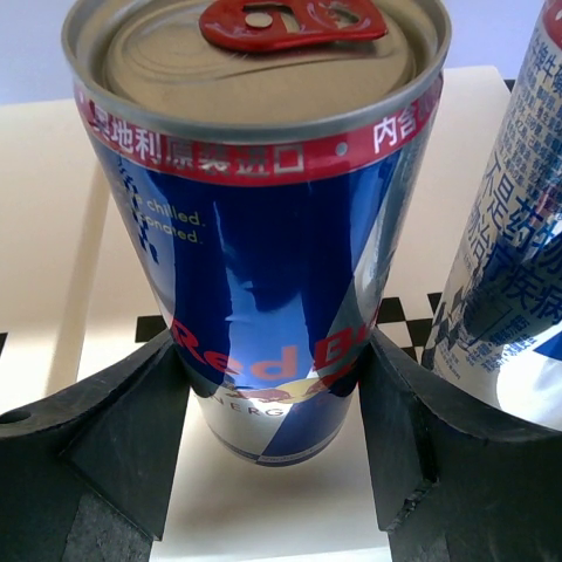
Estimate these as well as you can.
### What's the distance between the gripper's fingertips and the slim can near (259, 128)?
About 10.3 cm

